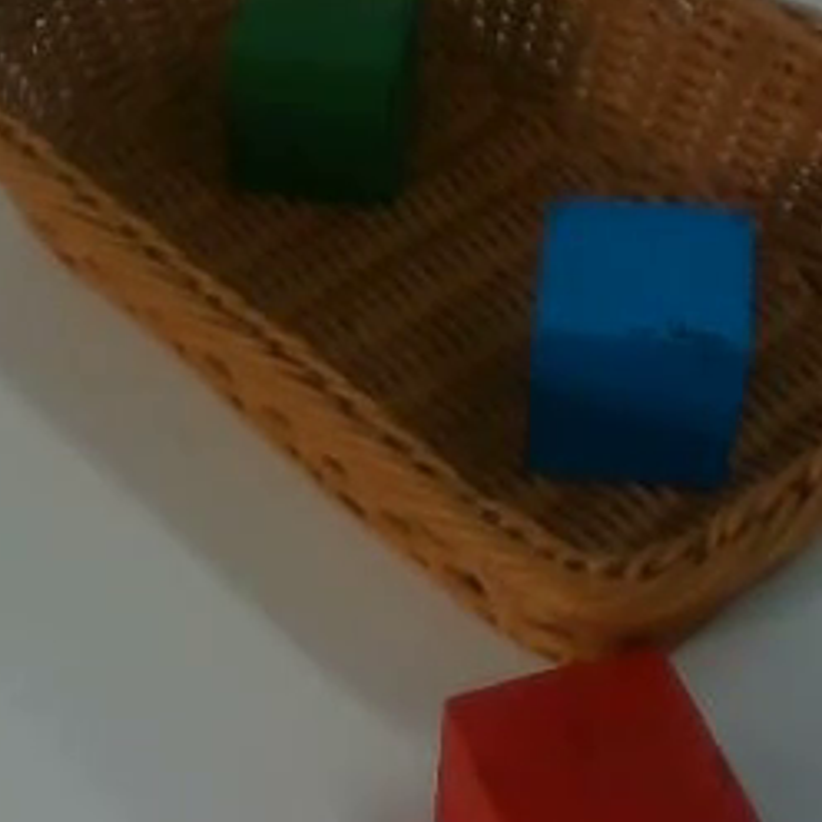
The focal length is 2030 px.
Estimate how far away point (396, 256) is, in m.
0.566
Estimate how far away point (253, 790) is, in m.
0.464
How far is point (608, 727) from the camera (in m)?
0.415
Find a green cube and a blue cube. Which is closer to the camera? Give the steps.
Green cube: at (326, 24), depth ≈ 54.9 cm
Blue cube: at (651, 283), depth ≈ 47.8 cm
Compare the depths: 47.8 < 54.9
Closer: blue cube
